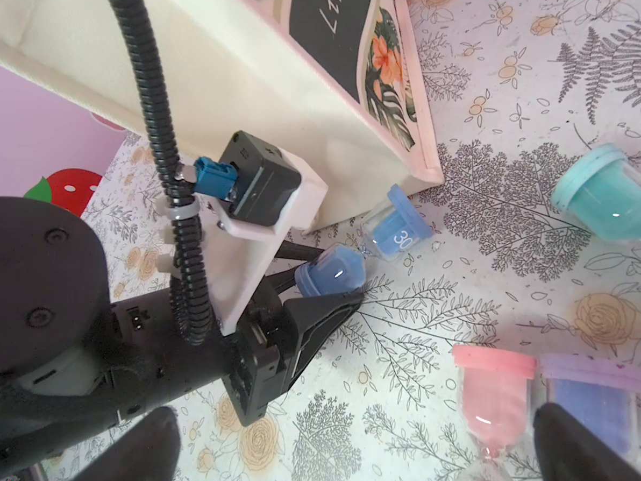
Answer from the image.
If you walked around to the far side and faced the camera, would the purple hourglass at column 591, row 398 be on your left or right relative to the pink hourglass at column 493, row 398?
left
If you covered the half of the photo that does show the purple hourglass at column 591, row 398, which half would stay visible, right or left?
left
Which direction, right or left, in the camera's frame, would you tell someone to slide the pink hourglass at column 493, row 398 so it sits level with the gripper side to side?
left
